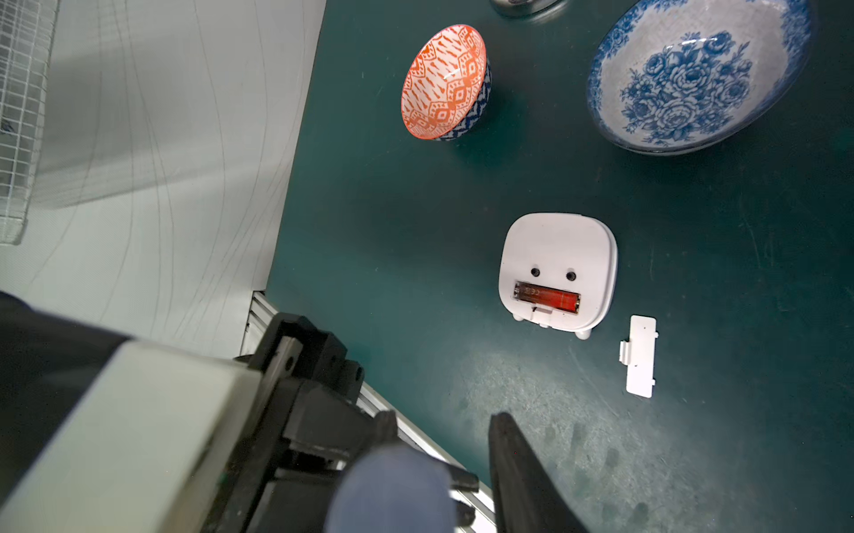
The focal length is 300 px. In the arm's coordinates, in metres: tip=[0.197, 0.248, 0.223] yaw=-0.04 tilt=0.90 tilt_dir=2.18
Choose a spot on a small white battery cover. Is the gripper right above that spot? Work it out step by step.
Small white battery cover: pixel (639, 355)
Spot straight below the gripper: (585, 366)
Gap right in the picture ≈ 0.041 m
Gap up in the picture ≈ 0.010 m
Picture right, in the arm's axes = (cos(yaw), sin(yaw)) = (cos(-0.04), sin(-0.04)) = (0.999, -0.040)
Picture up, in the arm's axes = (-sin(yaw), cos(yaw)) = (0.040, 0.999)
Move = gap right × picture right + gap up × picture up = 0.041 × (0.999, -0.040) + 0.010 × (0.040, 0.999) = (0.041, 0.008) m
Target = tip + move = (0.197, 0.248) + (0.041, 0.008) = (0.238, 0.256) m
Length of the move = √(0.041² + 0.008²) = 0.042 m
Lined up (within 0.02 m)? 0.042 ≥ 0.02, so no
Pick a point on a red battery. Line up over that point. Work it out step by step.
Red battery: pixel (547, 298)
Spot straight below the gripper: (585, 366)
Gap right in the picture ≈ -0.018 m
Gap up in the picture ≈ 0.053 m
Picture right, in the arm's axes = (cos(yaw), sin(yaw)) = (cos(-0.04), sin(-0.04)) = (0.999, -0.040)
Picture up, in the arm's axes = (-sin(yaw), cos(yaw)) = (0.040, 0.999)
Move = gap right × picture right + gap up × picture up = -0.018 × (0.999, -0.040) + 0.053 × (0.040, 0.999) = (-0.016, 0.054) m
Target = tip + move = (0.197, 0.248) + (-0.016, 0.054) = (0.181, 0.302) m
Length of the move = √((-0.016)² + 0.054²) = 0.056 m
Already lined up (within 0.02 m)? 0.056 ≥ 0.02, so no
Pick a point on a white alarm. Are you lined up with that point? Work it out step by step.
White alarm: pixel (556, 249)
Spot straight below the gripper: (585, 366)
Gap right in the picture ≈ -0.007 m
Gap up in the picture ≈ 0.092 m
Picture right, in the arm's axes = (cos(yaw), sin(yaw)) = (cos(-0.04), sin(-0.04)) = (0.999, -0.040)
Picture up, in the arm's axes = (-sin(yaw), cos(yaw)) = (0.040, 0.999)
Move = gap right × picture right + gap up × picture up = -0.007 × (0.999, -0.040) + 0.092 × (0.040, 0.999) = (-0.003, 0.092) m
Target = tip + move = (0.197, 0.248) + (-0.003, 0.092) = (0.194, 0.340) m
Length of the move = √((-0.003)² + 0.092²) = 0.092 m
Lined up (within 0.02 m)? 0.092 ≥ 0.02, so no
